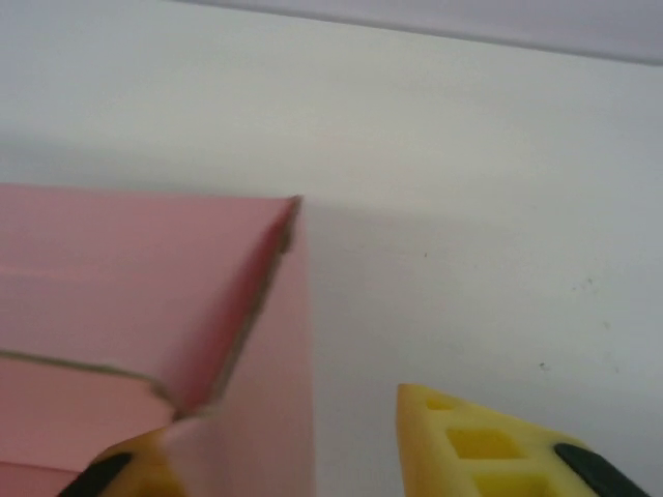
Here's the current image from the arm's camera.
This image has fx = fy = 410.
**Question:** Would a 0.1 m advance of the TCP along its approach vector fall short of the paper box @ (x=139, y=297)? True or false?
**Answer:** True.

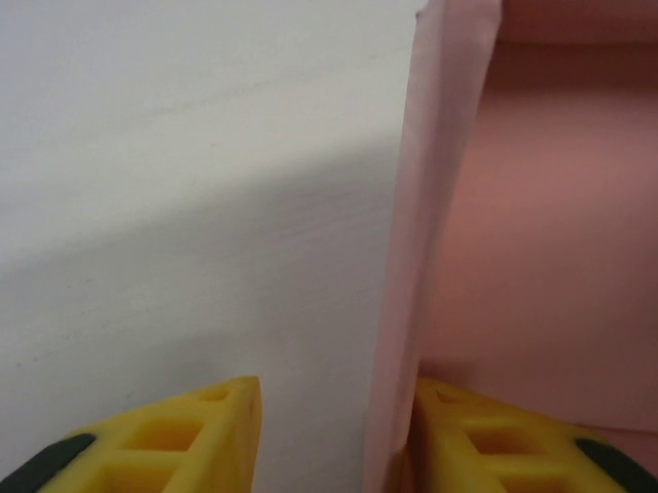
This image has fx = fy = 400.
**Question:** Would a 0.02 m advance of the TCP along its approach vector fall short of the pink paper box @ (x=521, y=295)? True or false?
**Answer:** True.

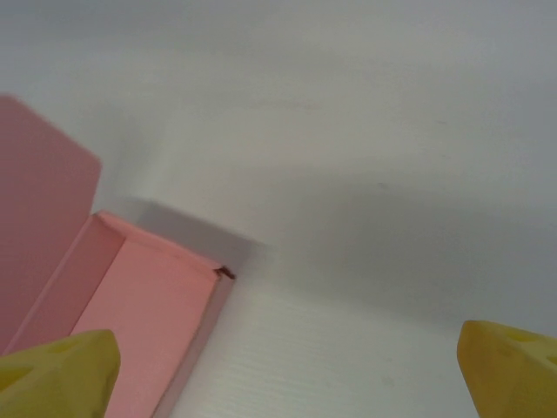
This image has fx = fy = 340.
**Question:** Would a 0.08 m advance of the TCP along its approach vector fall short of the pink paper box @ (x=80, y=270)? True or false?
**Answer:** True.

